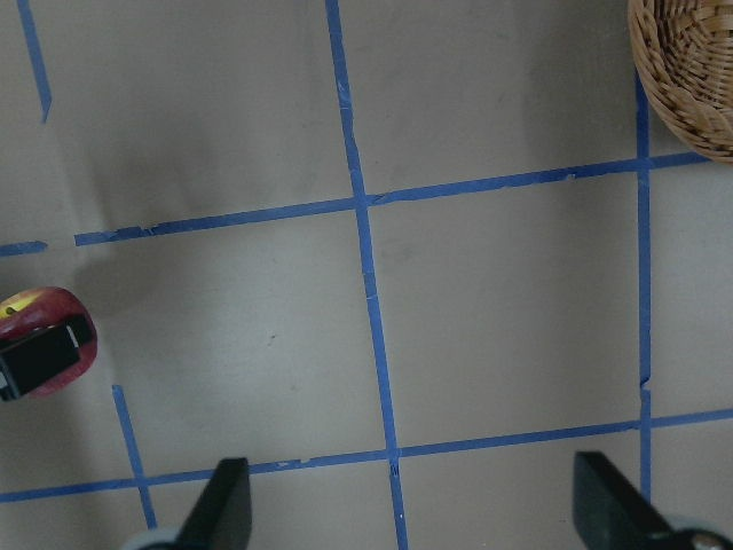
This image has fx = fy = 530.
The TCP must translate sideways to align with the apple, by 24.8 cm left.
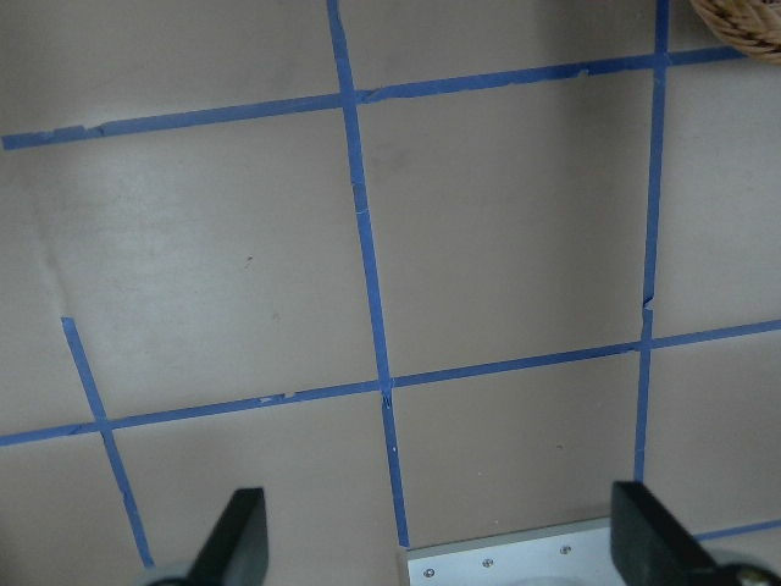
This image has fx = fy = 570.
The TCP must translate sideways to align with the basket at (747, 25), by 20.7 cm right.
